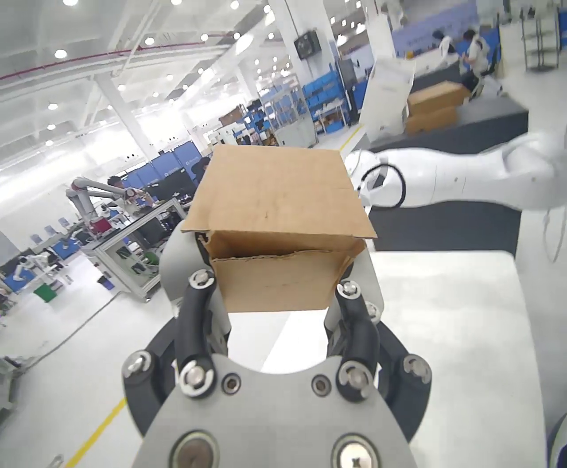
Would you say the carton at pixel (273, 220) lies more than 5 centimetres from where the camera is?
yep

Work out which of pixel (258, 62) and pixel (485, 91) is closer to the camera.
pixel (485, 91)

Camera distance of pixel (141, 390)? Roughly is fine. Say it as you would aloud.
six centimetres

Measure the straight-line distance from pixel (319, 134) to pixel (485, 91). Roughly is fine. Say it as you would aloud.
four hundred forty centimetres

